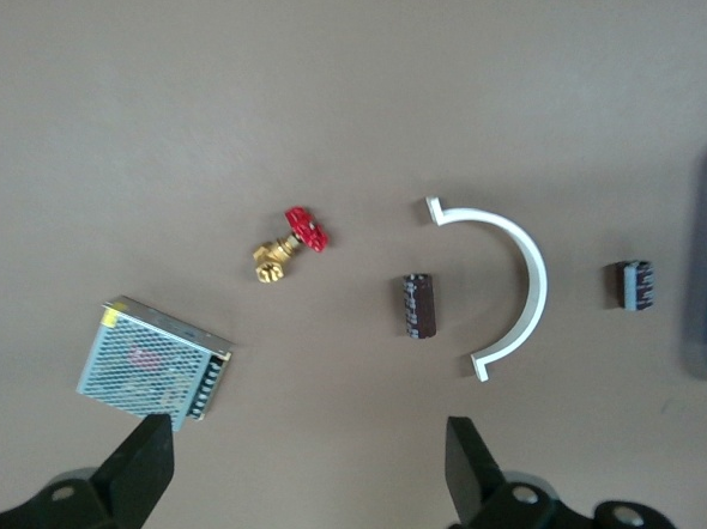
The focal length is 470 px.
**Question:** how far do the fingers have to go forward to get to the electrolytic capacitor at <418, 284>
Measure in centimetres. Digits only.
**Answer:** 29.7

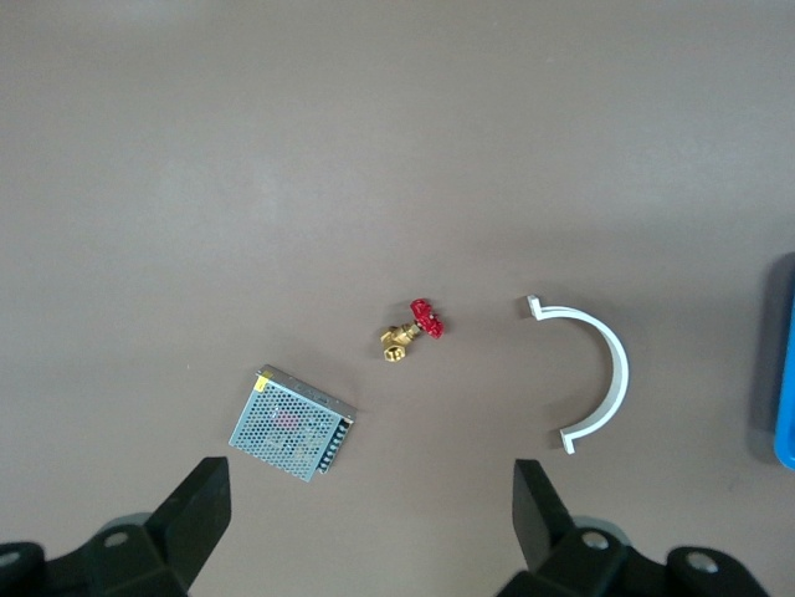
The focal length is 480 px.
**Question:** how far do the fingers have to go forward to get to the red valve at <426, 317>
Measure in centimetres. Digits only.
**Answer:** 38.4

